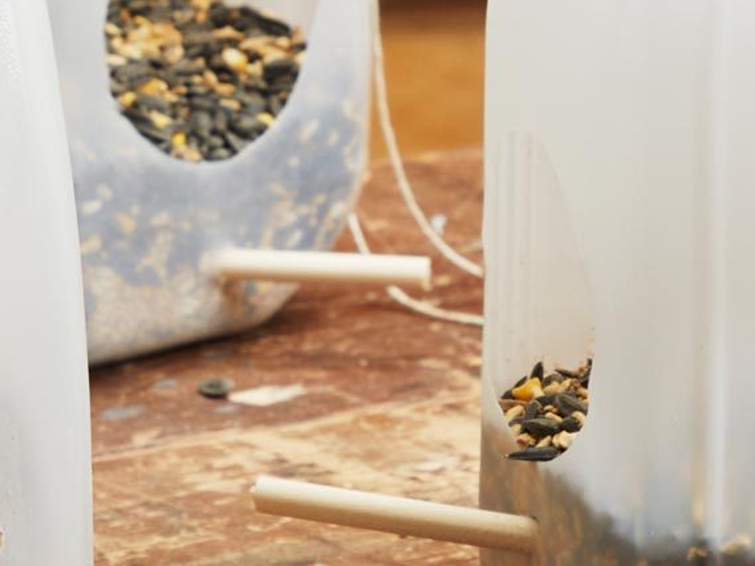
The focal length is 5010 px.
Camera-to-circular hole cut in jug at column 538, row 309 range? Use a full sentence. The camera is 1176 millimeters from the circular hole cut in jug at column 538, row 309.
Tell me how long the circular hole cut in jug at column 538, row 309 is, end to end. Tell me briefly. Looks like 77 millimeters.
